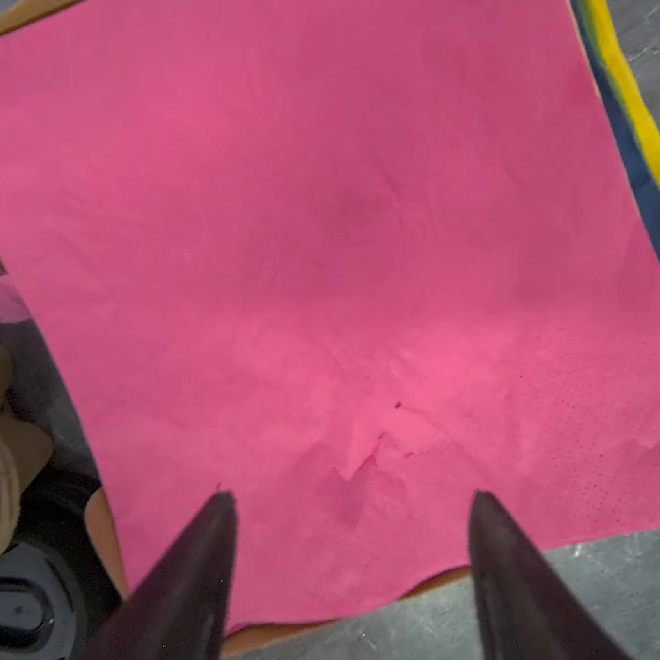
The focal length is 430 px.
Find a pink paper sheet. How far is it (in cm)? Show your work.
Pixel: (287, 170)
Edge pixels: (62, 372), (620, 164)
Span in the image = √((620 − 62)² + (372 − 164)²) = 596 px
Actual span ≈ 18.9 cm
Distance = focal length × actual span ÷ span in the image = 430 × 18.9 ÷ 596 = 13.6 cm
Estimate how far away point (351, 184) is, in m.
0.14
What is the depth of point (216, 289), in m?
0.14
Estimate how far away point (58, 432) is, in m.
0.21
